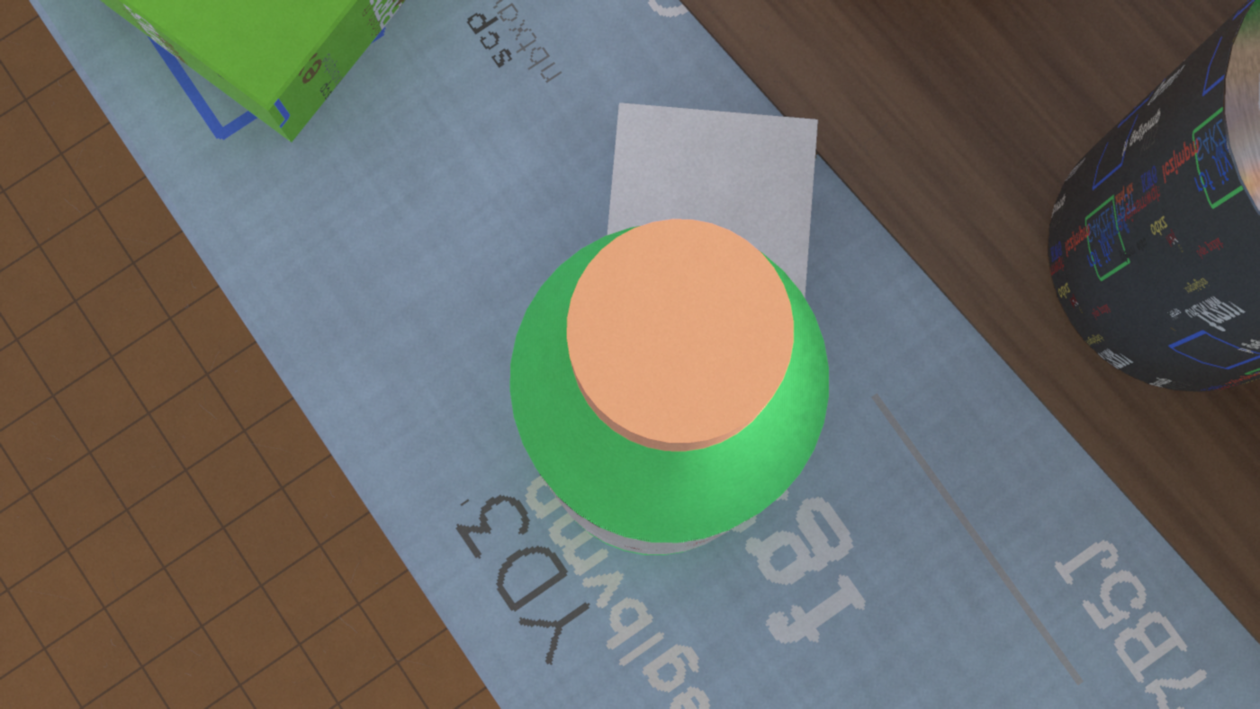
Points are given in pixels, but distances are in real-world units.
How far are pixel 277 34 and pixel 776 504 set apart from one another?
15.6 centimetres

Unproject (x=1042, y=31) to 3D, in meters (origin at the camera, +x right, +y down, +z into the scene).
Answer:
(0.100, -0.078, 0.394)

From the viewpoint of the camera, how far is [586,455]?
0.809 ft

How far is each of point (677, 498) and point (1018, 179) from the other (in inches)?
6.93

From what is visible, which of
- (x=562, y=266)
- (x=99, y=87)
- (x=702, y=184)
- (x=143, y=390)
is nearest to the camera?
(x=562, y=266)

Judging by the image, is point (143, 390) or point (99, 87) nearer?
point (99, 87)

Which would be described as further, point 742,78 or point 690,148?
point 742,78

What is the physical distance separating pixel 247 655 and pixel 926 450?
872mm

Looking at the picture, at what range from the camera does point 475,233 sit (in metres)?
0.39

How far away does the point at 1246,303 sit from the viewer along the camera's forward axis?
0.30m

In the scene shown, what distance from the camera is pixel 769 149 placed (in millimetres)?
367

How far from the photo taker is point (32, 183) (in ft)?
3.97

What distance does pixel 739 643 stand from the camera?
1.230ft

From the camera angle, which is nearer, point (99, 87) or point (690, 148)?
point (690, 148)

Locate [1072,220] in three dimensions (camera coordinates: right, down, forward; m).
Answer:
(0.098, -0.030, 0.361)

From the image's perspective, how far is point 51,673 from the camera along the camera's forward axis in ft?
3.80

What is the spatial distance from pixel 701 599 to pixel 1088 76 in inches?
6.13

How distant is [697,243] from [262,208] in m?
0.20

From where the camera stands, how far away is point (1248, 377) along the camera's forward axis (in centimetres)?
35.3

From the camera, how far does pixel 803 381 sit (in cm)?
25.1

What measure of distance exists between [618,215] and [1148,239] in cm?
11.4

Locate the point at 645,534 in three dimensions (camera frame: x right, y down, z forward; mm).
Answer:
(3, 29, 261)

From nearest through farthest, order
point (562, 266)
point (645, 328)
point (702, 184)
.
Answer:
point (645, 328)
point (562, 266)
point (702, 184)
